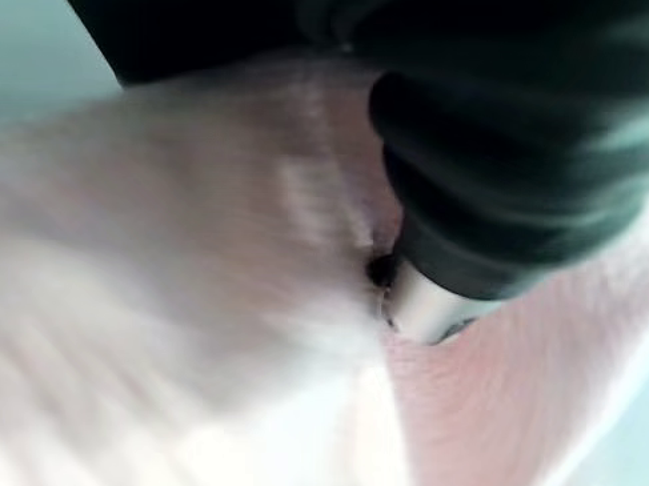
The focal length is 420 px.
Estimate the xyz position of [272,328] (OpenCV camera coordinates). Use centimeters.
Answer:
(-1.6, 2.6, 12.6)

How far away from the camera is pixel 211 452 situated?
0.124 metres

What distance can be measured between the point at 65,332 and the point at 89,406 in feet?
0.076

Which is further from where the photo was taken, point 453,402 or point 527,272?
point 453,402

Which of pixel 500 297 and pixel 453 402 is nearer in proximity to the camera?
pixel 500 297

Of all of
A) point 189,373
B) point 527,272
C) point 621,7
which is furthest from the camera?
point 189,373

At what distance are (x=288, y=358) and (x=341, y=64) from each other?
0.084 m

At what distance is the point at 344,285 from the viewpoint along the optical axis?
12.4 centimetres

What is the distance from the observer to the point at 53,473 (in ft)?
0.376

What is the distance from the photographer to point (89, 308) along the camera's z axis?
0.125 m

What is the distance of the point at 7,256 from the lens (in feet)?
0.405

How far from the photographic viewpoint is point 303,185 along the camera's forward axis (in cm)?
11.6

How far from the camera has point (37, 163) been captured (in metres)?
0.124

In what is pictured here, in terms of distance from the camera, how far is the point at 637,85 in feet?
0.140

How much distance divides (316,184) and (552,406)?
0.109 m

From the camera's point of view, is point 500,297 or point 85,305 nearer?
point 500,297

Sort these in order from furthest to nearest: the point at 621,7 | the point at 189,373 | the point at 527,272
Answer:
the point at 189,373 > the point at 527,272 > the point at 621,7

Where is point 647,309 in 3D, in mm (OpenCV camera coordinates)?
(108, 22, 149)

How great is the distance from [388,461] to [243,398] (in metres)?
0.050

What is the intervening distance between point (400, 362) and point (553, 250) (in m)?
0.077

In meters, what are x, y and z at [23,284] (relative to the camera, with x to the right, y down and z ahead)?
(-0.094, 0.013, 0.125)

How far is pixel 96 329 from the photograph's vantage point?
12.2 centimetres

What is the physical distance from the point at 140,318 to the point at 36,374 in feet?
0.107
